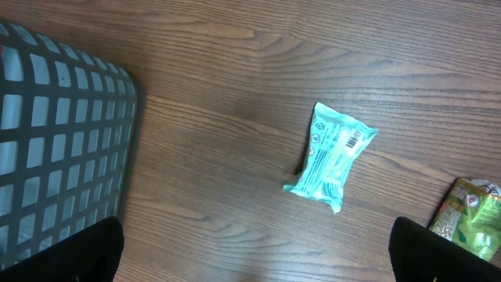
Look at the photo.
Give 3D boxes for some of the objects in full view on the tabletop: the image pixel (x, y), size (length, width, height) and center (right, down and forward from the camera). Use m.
light blue plastic packet: [337, 139]; [0.121, 0.082, 0.035]; [0.104, 0.022, 0.339] m

